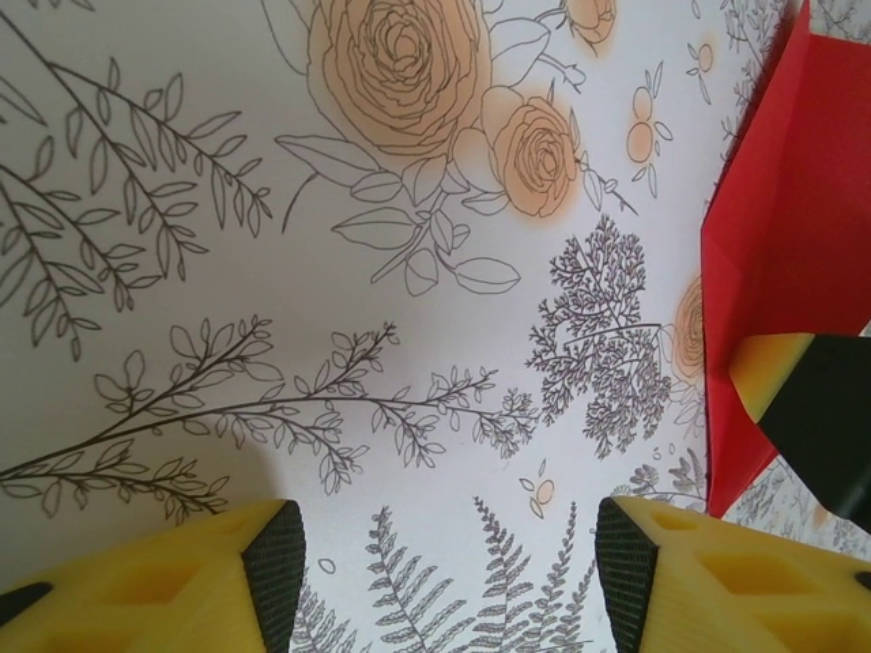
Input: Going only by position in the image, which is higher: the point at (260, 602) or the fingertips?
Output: the fingertips
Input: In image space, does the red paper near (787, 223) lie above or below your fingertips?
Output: above
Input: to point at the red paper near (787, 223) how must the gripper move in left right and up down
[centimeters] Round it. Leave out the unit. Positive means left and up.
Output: (-14, 2)
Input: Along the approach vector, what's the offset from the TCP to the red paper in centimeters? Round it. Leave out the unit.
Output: 14
